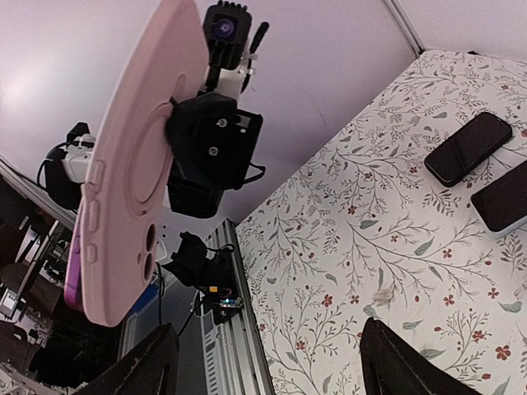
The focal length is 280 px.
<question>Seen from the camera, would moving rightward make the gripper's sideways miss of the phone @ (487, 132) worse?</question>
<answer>no</answer>
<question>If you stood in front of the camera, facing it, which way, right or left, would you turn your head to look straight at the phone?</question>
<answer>left</answer>
